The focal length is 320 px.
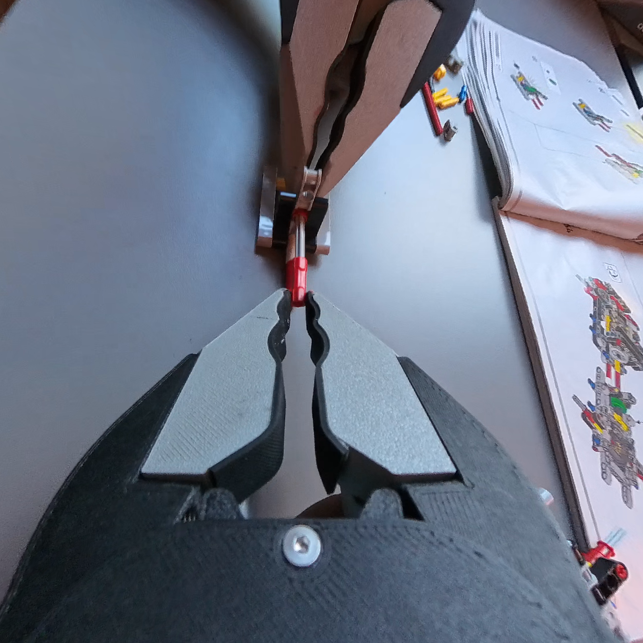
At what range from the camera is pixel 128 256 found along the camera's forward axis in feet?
0.488

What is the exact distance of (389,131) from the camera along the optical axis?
0.815 feet

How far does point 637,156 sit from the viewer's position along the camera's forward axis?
0.319 meters

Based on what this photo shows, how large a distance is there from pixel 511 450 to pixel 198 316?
0.186m

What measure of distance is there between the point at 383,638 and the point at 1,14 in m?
1.290

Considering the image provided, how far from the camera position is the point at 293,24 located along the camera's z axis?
0.453 ft

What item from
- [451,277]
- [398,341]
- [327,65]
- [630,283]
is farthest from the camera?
[630,283]

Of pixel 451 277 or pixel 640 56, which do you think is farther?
pixel 640 56

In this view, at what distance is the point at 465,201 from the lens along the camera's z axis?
0.822ft

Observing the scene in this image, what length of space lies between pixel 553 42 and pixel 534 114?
0.184 metres

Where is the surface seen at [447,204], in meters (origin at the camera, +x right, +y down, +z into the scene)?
(0.090, -0.085, 0.242)

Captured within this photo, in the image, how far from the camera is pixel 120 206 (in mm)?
156

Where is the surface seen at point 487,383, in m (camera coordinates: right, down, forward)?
(0.098, 0.037, 0.199)

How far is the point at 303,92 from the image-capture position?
5.75 inches

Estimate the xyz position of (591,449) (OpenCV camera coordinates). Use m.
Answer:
(0.160, 0.077, 0.203)

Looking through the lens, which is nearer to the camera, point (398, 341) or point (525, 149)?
point (398, 341)

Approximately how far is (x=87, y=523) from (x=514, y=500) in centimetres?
7.7

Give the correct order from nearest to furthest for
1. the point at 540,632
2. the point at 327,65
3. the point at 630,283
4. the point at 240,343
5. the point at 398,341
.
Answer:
the point at 540,632
the point at 240,343
the point at 327,65
the point at 398,341
the point at 630,283

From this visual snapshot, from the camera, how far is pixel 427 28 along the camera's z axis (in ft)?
0.497

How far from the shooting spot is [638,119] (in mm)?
414

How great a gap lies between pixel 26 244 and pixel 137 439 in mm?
128

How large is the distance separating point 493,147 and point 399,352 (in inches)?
7.85

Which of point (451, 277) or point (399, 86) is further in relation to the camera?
point (451, 277)
